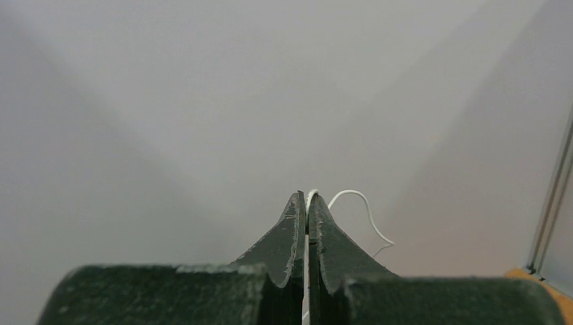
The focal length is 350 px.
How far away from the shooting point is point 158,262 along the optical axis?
0.46 meters

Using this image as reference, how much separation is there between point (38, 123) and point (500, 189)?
2.824 feet

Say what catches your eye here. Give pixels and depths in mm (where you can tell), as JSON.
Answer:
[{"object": "white wire", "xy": [358, 193]}, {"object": "grey wall", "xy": [165, 87], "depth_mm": 398}]

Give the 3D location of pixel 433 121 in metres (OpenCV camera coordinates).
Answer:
(0.264, -0.074, 0.605)

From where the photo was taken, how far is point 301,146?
0.50 m

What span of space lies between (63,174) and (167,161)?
104 mm

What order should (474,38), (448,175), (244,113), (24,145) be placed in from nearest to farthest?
(24,145) → (244,113) → (474,38) → (448,175)

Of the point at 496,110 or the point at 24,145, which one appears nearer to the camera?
the point at 24,145

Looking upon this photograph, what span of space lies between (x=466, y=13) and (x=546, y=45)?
0.27 metres

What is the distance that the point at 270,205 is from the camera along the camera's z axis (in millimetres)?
510

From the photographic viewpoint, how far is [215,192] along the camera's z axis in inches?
18.34

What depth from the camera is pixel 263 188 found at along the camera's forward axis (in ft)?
1.63

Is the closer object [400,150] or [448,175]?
[400,150]

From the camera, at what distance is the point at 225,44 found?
411 millimetres

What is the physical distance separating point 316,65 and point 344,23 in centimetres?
6.9

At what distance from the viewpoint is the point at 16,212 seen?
14.76 inches

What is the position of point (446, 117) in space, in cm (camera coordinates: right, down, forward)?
(29.5, -8.3, 61.7)

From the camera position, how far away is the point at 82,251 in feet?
1.37
